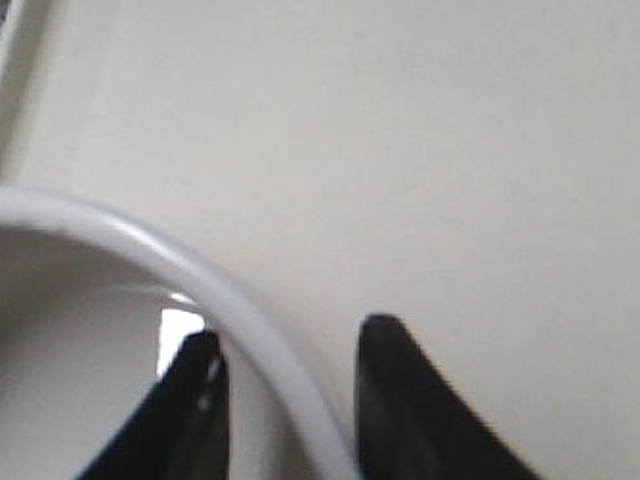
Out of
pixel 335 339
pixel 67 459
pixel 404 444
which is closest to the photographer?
pixel 404 444

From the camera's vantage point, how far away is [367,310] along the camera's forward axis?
0.214 meters

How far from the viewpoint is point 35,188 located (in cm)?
20.7

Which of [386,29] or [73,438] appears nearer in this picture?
[73,438]

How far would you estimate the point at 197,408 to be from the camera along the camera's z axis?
0.094 metres

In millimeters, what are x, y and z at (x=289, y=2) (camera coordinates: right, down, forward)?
(-7, -57, 222)

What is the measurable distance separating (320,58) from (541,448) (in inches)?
3.95

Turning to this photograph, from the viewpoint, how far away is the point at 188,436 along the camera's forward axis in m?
0.089

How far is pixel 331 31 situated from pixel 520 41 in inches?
1.84

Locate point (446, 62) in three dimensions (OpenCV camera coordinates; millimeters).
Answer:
(30, -43, 225)

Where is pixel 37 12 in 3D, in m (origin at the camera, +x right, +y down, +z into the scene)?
(-0.064, -0.051, 0.207)

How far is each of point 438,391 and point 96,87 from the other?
14.0 cm

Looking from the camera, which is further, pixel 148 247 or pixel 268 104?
pixel 268 104

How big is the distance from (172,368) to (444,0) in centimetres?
15.1

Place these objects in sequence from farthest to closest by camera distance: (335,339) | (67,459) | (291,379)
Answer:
(335,339), (67,459), (291,379)

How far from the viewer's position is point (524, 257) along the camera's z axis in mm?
220

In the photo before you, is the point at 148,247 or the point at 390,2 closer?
the point at 148,247

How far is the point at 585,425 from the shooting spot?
217 millimetres

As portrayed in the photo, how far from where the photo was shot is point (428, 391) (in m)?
0.097

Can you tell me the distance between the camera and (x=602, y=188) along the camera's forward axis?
225 mm

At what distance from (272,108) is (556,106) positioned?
69 millimetres

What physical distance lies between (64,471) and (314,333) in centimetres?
5.9

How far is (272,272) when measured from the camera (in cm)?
21.2
